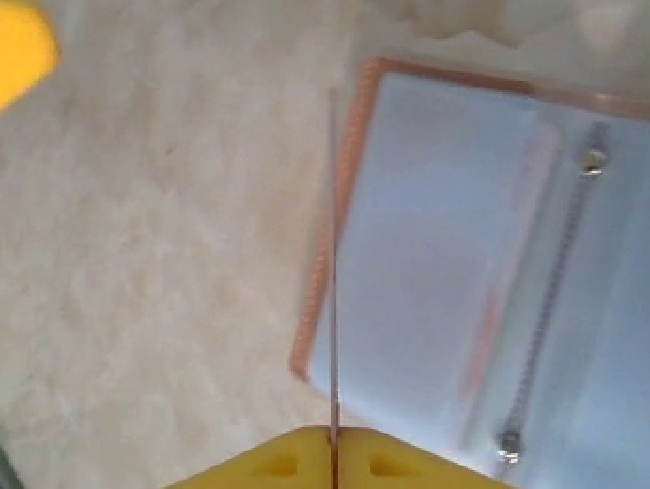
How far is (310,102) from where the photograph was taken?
253 mm

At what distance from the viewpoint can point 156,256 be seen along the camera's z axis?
0.316 meters

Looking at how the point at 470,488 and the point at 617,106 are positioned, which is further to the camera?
the point at 617,106

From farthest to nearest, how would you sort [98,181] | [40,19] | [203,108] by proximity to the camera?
1. [98,181]
2. [203,108]
3. [40,19]

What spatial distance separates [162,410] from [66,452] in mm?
86

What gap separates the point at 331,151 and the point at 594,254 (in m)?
0.102

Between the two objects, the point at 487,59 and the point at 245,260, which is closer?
the point at 487,59

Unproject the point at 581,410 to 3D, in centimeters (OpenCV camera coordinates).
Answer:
(5.8, 3.7, 16.9)

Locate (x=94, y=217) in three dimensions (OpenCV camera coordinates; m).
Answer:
(-0.112, -0.014, 0.360)

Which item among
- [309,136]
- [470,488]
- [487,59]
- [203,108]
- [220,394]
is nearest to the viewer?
[470,488]

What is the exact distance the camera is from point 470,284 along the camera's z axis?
0.189 m

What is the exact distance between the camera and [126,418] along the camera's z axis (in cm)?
32.3

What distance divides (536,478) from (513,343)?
32 millimetres

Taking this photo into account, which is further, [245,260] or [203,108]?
[203,108]

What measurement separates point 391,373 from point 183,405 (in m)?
0.119

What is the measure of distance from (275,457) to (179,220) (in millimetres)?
232

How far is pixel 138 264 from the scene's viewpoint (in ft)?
1.074

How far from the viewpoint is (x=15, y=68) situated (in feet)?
0.558

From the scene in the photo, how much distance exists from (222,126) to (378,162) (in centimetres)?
9.7

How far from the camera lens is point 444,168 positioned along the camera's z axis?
196 mm

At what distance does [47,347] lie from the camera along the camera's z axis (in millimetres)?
385

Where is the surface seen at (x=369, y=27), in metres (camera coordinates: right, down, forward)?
(0.014, -0.070, 0.235)

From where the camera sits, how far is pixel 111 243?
346mm
